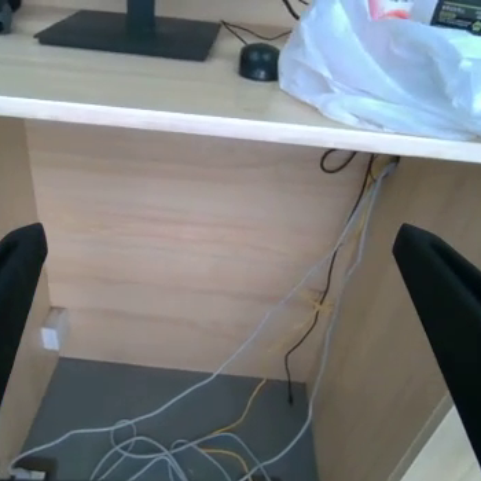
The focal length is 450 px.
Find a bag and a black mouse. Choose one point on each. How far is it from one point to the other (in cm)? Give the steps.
Bag: at (393, 74), depth: about 36.9 cm
Black mouse: at (260, 54), depth: about 50.6 cm
Gap in the image plane: about 11.9 cm
Depth gap = 50.6 - 36.9 = 13.7 cm
Straight-line distance = sqrt(gap in the image plane^2 + depth gap^2) = sqrt(11.9^2 + 13.7^2) = 18.1 cm
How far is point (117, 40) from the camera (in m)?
0.594
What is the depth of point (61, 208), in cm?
100.7
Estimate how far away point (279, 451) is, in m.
1.135
